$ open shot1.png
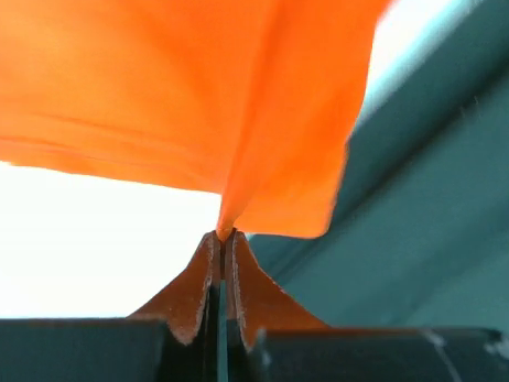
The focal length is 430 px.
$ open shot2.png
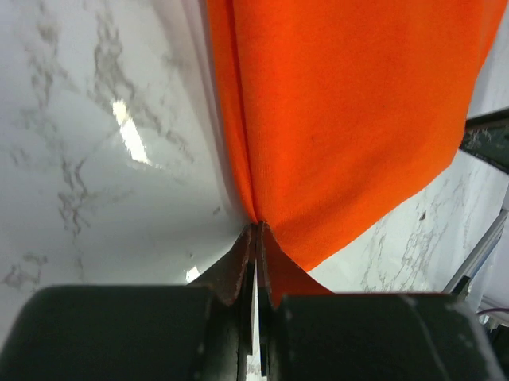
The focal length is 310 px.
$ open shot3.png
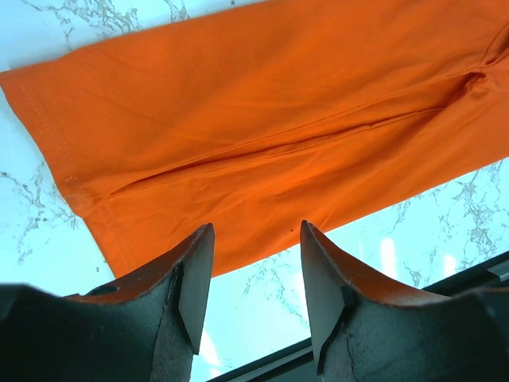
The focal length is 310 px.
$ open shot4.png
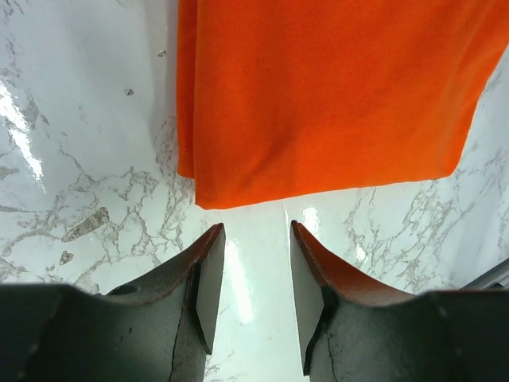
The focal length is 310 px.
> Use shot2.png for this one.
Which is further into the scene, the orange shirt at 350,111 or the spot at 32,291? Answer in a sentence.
Of the two, the orange shirt at 350,111 and the spot at 32,291, the farther is the orange shirt at 350,111.
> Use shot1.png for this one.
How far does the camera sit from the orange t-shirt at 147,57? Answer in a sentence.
The depth at the orange t-shirt at 147,57 is 20.0 centimeters.
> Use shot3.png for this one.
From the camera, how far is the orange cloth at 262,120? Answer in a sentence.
The estimated depth of the orange cloth at 262,120 from the camera is 27.0 centimeters.
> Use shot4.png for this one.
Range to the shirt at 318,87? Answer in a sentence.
The depth at the shirt at 318,87 is 15.1 centimeters.
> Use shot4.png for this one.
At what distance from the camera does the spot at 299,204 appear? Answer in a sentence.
From where the picture was taken, the spot at 299,204 is about 22.1 centimeters away.
